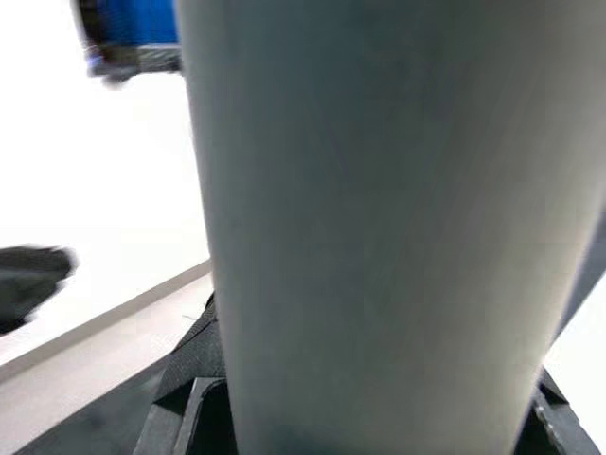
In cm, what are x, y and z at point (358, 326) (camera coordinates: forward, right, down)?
(4.8, 0.7, 1.3)

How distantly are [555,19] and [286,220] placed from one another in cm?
3.4

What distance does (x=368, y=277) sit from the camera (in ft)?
0.148

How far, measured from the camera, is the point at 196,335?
7.4 cm

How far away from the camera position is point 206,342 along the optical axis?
0.070 meters

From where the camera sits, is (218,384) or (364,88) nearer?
(364,88)

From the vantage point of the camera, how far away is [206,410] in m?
0.061

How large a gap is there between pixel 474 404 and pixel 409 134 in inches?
1.58

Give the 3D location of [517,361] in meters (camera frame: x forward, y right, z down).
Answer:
(0.053, 0.030, 0.019)

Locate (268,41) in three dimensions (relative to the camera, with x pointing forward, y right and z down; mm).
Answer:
(40, -4, -19)

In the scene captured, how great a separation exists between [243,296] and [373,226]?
0.069 feet

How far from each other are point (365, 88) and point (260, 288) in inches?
1.08

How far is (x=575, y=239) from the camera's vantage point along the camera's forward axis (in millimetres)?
46

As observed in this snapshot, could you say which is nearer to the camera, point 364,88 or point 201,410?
point 364,88

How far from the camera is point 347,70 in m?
0.039

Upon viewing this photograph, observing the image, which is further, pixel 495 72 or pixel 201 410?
pixel 201 410

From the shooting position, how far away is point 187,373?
0.065 m

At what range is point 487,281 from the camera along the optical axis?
0.148 ft

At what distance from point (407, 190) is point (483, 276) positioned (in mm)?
14

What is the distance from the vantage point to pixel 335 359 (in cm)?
5.1

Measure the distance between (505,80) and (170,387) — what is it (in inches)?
2.55
